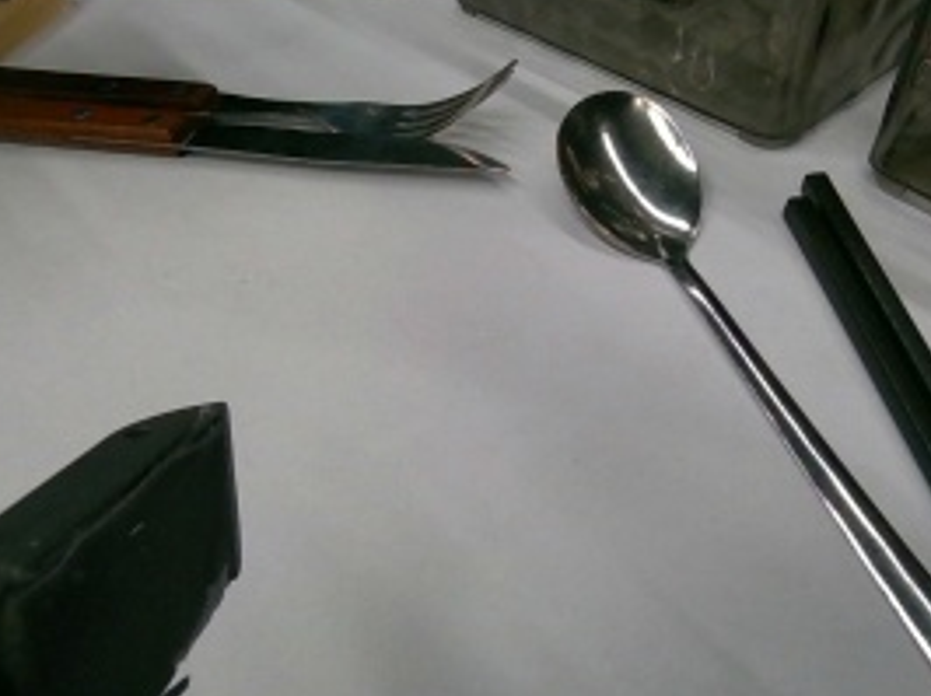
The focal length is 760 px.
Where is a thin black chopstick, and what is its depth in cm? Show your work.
Pixel: (911, 382)
Edges: (865, 360), (914, 333)
Span in pixels = √((914 − 865)² + (360 − 333)²) = 56 px
Real span ≈ 1.2 cm
Distance from the camera = focal length × real span / span in pixels = 760 × 1.2 / 56 = 16.3 cm
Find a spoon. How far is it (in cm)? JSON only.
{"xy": [628, 166], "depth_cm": 19.5}
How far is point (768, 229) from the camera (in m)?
0.195
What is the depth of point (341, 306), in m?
0.190
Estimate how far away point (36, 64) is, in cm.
29.2
